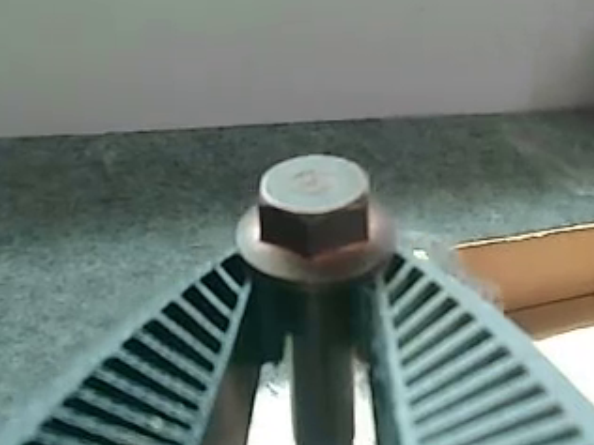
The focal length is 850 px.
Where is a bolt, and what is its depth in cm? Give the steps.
Pixel: (312, 207)
Opposite edges: (258, 206), (367, 206)
Span in pixels = 367 - 258 = 109 px
Physical span: about 1.6 cm
Depth = focal length * physical span / span in pixels = 850 * 1.6 / 109 = 12.5 cm
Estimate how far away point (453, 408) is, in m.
0.088
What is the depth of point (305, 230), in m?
0.117
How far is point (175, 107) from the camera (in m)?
0.506
